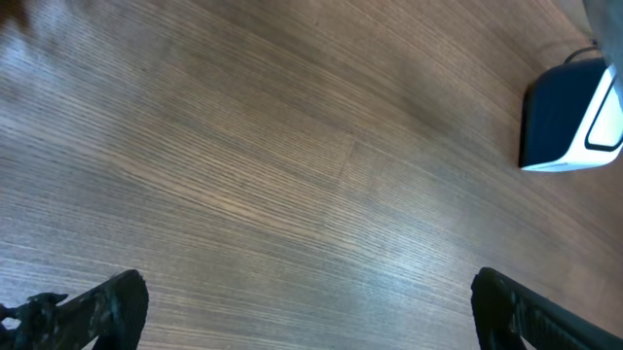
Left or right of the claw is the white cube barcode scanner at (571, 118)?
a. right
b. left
a.
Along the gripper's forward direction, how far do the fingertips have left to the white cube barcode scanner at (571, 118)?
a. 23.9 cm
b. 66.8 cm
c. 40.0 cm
a.
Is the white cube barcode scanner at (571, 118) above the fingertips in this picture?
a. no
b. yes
b.
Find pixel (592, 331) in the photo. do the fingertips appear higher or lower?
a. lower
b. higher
b.
